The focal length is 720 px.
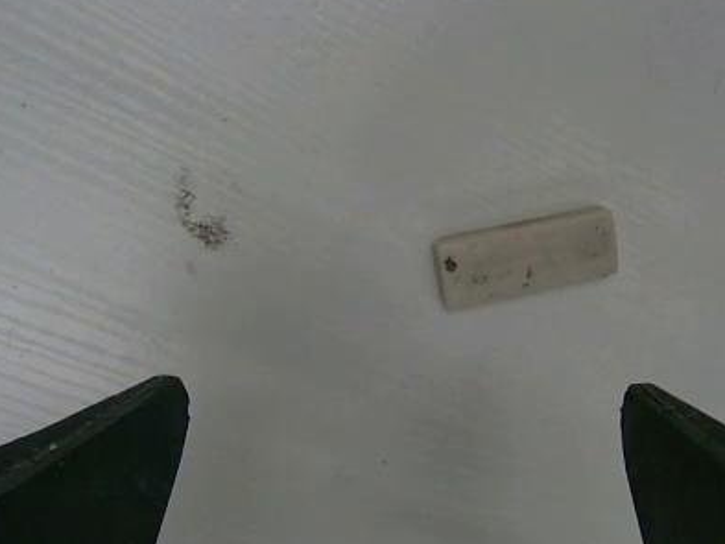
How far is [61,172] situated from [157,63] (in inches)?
1.51

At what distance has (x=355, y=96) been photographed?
0.202 metres

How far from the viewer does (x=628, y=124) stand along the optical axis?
0.212 m

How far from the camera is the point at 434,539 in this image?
23.4 centimetres

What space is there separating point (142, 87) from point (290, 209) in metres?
0.049

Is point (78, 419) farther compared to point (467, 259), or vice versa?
point (467, 259)

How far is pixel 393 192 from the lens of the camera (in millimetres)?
209

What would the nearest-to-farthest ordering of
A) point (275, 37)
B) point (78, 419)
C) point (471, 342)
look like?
point (78, 419)
point (275, 37)
point (471, 342)

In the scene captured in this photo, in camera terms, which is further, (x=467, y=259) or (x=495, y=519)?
(x=495, y=519)

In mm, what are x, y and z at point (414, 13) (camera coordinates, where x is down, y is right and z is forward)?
(-70, 14, 199)

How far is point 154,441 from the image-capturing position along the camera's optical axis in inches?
5.37

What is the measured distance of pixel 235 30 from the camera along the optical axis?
0.196 m

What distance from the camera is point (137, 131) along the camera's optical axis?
7.81 inches

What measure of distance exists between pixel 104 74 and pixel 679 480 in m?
0.167

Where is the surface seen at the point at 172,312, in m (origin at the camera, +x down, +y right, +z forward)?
(0.012, -0.053, 0.209)

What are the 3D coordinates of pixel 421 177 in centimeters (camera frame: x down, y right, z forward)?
(-2.7, 1.7, 20.9)

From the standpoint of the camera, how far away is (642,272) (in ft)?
0.731

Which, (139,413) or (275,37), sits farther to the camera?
(275,37)

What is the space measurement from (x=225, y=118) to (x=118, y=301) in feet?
0.193

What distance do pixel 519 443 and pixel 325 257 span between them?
0.088 metres

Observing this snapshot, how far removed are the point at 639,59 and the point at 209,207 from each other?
131 mm

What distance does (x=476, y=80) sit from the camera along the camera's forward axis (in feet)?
0.672

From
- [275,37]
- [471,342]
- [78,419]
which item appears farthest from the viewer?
[471,342]
